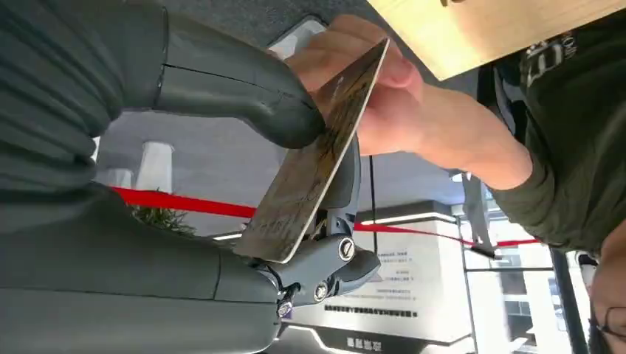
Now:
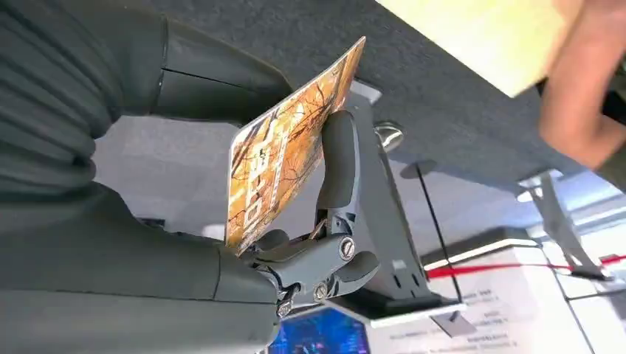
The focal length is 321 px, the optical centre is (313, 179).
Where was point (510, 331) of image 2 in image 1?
[413, 288]
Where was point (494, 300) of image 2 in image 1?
[408, 261]
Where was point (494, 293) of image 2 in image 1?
[409, 255]
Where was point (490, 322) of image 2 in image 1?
[399, 279]
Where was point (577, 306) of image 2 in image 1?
[472, 277]
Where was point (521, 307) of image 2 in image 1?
[427, 270]
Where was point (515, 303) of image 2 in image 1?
[424, 267]
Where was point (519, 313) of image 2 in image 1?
[424, 275]
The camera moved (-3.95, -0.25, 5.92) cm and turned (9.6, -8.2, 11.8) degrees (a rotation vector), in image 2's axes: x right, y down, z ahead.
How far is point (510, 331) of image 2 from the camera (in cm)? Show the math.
Same point in image 1: (413, 288)
Lens distortion: small
Without the rotation = (413, 288) rotated by (-9.6, 8.2, -11.8) degrees = (505, 330)
Parallax in x = 505 - 510 = -5 px, too small to triangulate
Depth ~ 419.4 cm
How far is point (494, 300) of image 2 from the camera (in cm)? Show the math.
Same point in image 1: (408, 261)
Lens distortion: small
Without the rotation = (408, 261) rotated by (-9.6, 8.2, -11.8) degrees = (490, 299)
Parallax in x = 490 - 494 = -4 px, too small to triangulate
Depth ~ 441.8 cm
